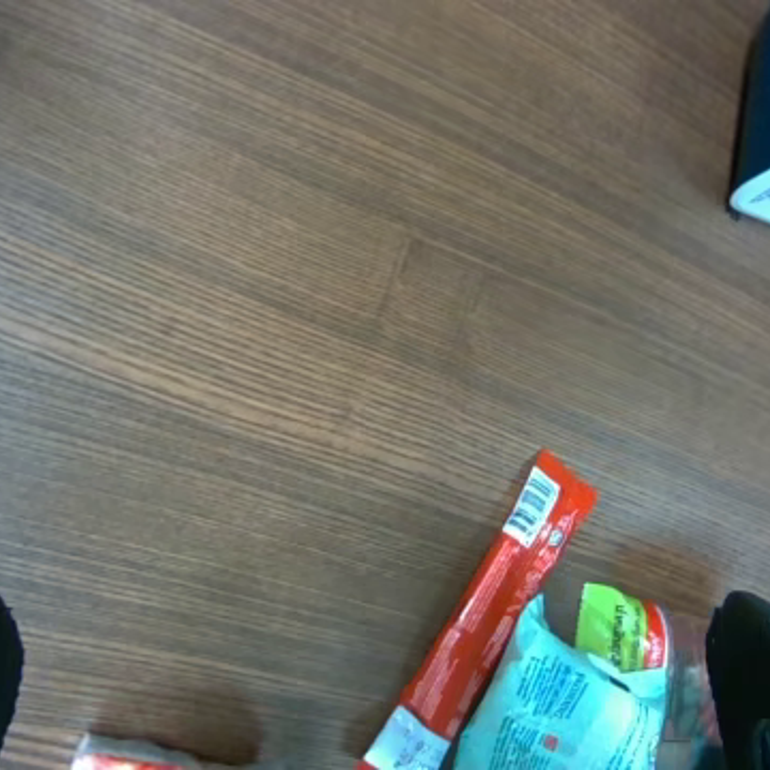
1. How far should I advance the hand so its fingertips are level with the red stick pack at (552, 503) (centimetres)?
18.2 cm
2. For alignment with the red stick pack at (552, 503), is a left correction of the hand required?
no
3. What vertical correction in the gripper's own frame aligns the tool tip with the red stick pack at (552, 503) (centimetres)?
down: 10.9 cm
